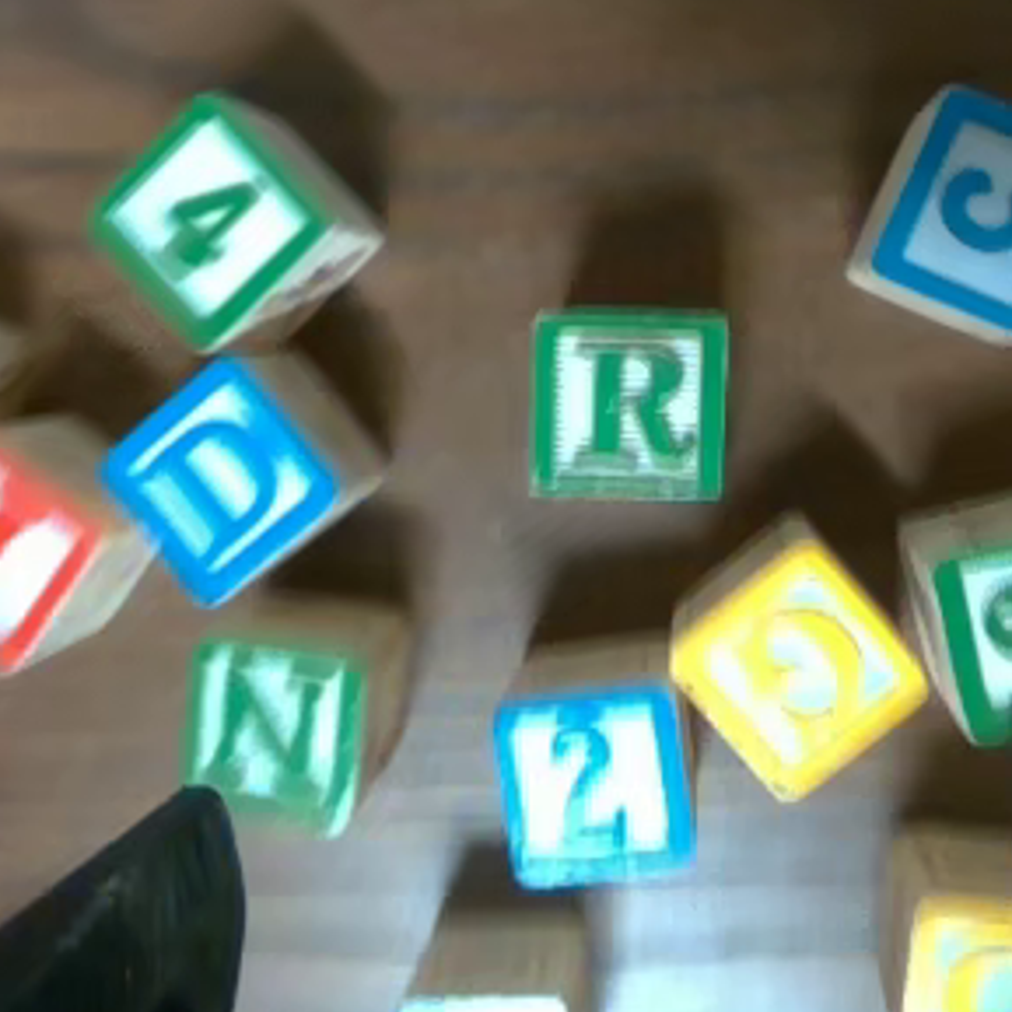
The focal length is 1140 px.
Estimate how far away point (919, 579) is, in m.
0.185
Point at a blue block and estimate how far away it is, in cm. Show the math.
Pixel: (218, 477)
Opposite edges: (156, 410), (282, 555)
Apparent span = √((282 − 156)² + (555 − 410)²) = 192 px
True span ≈ 3.1 cm
Distance = focal length × true span ÷ apparent span = 1140 × 3.1 ÷ 192 = 18.4 cm
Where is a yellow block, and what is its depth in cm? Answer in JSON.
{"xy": [975, 1006], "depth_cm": 18.1}
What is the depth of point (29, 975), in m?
0.066
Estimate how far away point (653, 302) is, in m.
0.206
